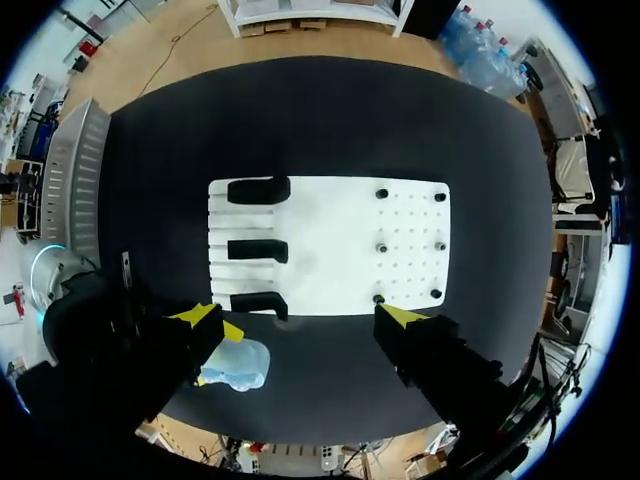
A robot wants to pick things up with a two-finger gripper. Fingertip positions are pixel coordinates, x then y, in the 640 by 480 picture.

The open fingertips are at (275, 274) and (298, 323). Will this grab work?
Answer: Yes

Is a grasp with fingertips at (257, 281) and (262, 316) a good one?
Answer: Yes

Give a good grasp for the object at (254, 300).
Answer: [[260, 283], [262, 317]]

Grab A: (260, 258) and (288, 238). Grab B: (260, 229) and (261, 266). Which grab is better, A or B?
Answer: B

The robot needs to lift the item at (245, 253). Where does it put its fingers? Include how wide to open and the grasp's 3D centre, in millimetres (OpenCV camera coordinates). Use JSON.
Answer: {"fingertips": [[260, 228], [262, 267]], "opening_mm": 41, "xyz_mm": [-48, 16, 220]}

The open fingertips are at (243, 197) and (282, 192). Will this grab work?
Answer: No

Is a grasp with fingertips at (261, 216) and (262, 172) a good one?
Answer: Yes

